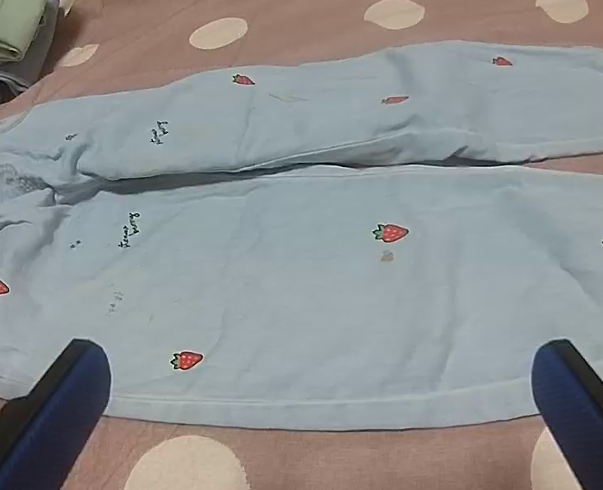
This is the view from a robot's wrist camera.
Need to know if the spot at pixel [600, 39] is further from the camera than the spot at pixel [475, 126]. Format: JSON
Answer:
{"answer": true}
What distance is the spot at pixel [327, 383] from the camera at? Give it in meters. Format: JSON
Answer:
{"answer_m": 0.248}
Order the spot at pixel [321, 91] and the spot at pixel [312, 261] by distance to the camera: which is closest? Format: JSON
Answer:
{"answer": "spot at pixel [312, 261]"}
